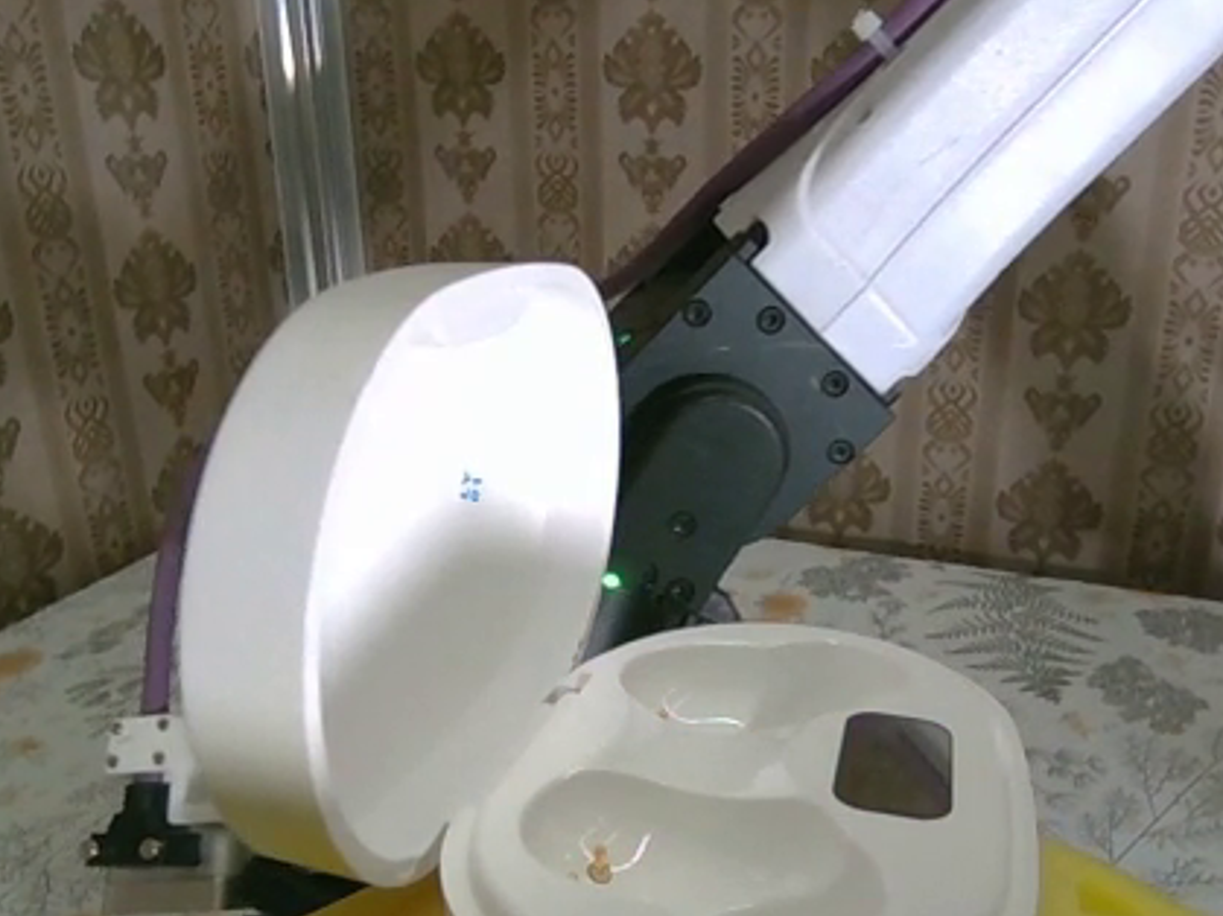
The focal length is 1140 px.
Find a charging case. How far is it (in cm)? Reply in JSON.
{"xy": [734, 853], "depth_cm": 7.4}
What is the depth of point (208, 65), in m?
0.74
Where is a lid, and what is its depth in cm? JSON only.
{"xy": [404, 514], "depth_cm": 8.2}
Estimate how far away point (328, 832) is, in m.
0.06
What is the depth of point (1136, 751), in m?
0.54
